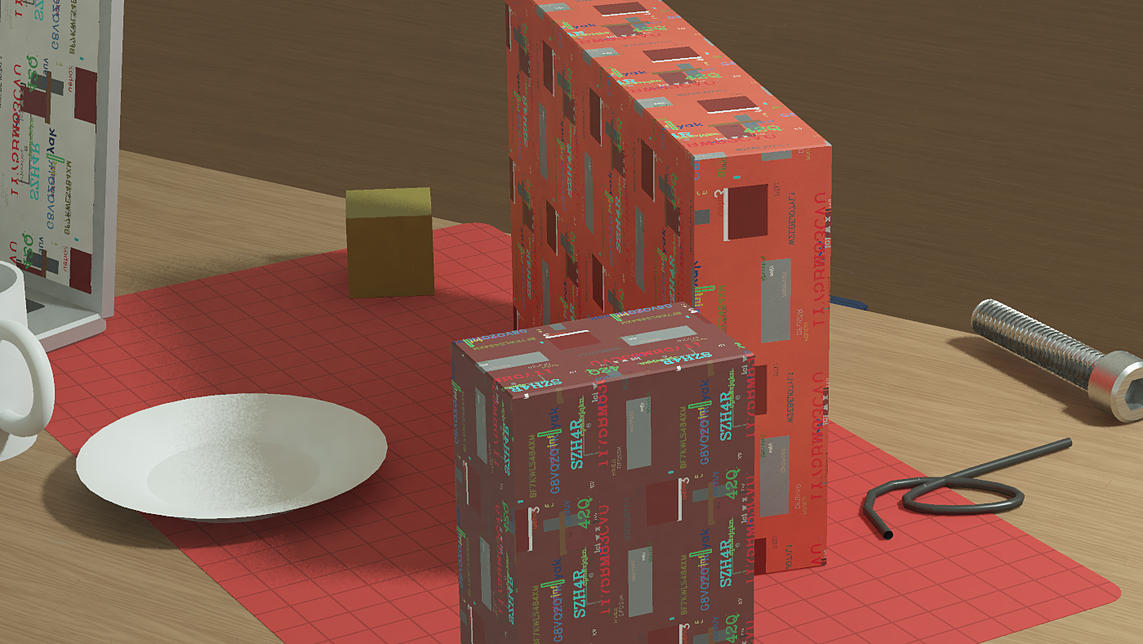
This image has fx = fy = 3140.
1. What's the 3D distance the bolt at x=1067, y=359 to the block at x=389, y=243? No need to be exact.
0.4 m
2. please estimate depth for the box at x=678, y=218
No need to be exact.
1.3 m
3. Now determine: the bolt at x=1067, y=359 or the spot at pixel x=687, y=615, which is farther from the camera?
the bolt at x=1067, y=359
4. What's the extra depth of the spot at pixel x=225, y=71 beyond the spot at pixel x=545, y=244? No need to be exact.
2.9 m
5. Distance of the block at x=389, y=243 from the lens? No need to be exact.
1.7 m
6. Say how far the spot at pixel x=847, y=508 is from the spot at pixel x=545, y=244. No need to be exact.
0.2 m
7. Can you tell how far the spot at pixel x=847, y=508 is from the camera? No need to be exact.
1.4 m
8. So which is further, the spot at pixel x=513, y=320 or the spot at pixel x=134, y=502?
the spot at pixel x=513, y=320
